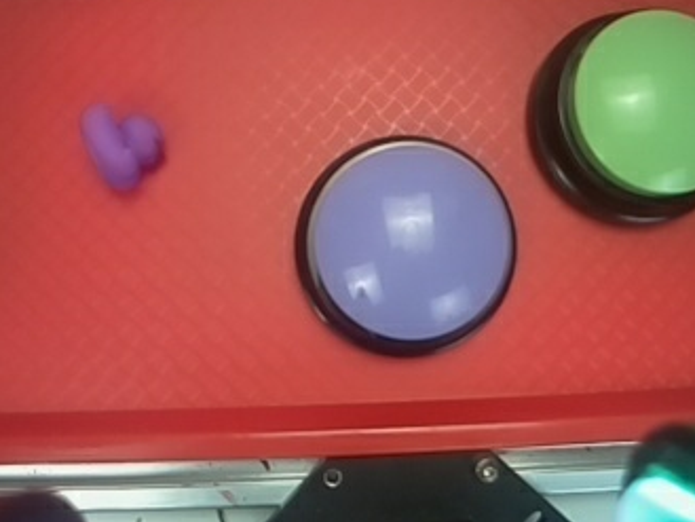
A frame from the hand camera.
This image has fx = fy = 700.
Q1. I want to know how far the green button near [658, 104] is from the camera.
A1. 0.255 m or so.

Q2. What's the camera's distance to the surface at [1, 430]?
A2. I'd estimate 0.271 m.

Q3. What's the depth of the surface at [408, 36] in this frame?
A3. Maybe 0.293 m.

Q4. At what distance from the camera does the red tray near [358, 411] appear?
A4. Approximately 0.277 m.

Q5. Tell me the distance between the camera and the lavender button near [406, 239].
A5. It's roughly 0.254 m from the lens.

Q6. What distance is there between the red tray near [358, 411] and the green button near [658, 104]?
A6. The distance is about 0.164 m.

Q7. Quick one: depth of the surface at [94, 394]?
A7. I'd say 0.279 m.

